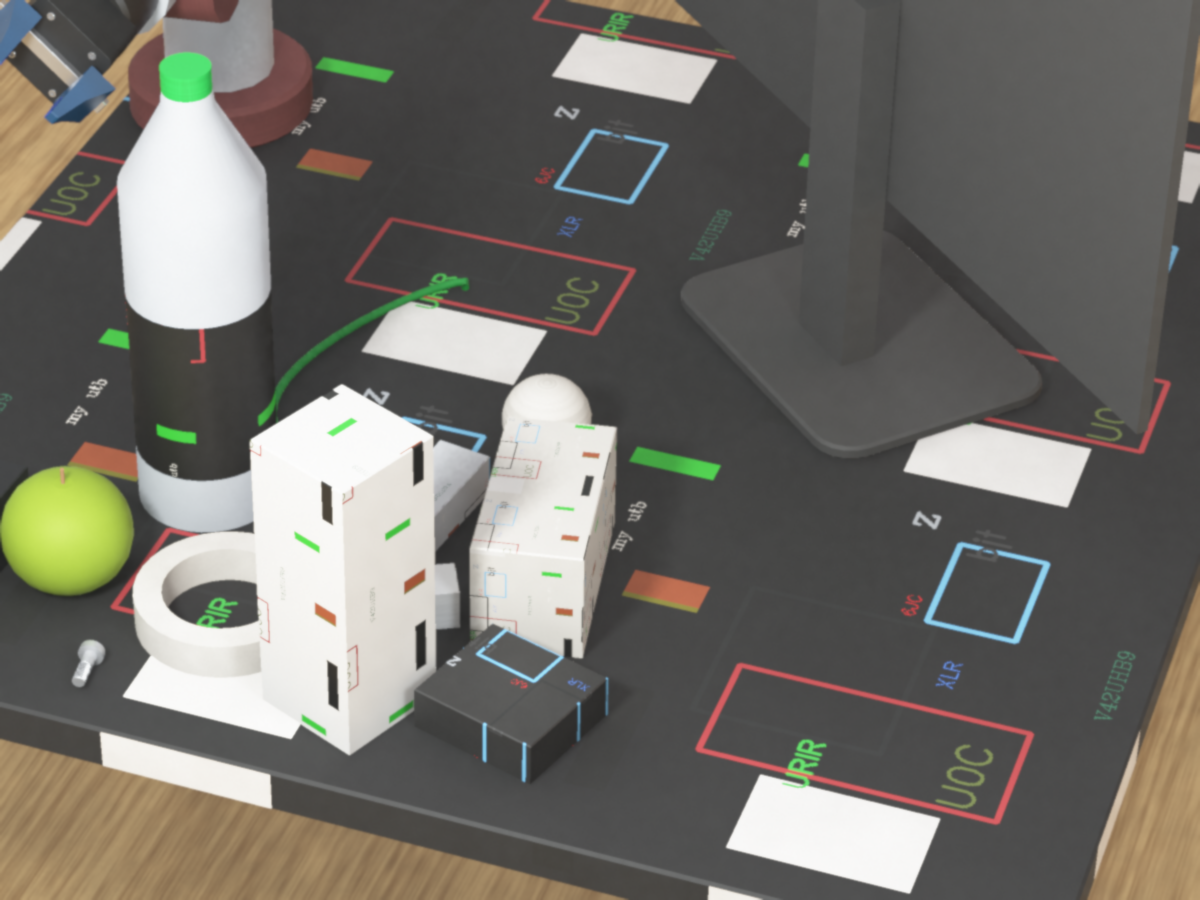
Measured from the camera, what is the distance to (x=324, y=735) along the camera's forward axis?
2192 mm

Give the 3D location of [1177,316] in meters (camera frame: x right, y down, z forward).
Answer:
(0.391, -0.090, 2.553)

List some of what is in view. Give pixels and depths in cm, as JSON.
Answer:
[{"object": "box", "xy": [544, 533], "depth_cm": 223.0}]

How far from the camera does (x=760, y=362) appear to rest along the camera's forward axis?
248.5 centimetres

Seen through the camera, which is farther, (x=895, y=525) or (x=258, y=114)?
(x=258, y=114)

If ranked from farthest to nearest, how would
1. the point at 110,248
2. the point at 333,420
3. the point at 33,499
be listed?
1. the point at 110,248
2. the point at 33,499
3. the point at 333,420

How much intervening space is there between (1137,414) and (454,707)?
43.6cm

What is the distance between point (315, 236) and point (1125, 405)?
649mm

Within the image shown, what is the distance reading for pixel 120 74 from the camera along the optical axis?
4.13 metres

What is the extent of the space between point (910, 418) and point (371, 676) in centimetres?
45.5

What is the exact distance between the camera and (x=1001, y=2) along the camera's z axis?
7.302 feet

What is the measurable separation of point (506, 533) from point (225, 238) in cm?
24.0

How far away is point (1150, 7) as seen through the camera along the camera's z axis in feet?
6.84

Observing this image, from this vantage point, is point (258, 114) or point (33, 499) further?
point (258, 114)

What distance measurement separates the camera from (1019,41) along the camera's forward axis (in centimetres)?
222.0

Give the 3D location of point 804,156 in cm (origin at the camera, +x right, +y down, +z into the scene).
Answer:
(14.7, -21.0, 270.5)

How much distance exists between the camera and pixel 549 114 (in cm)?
274.4

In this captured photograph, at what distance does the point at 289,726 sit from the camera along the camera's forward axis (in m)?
2.20
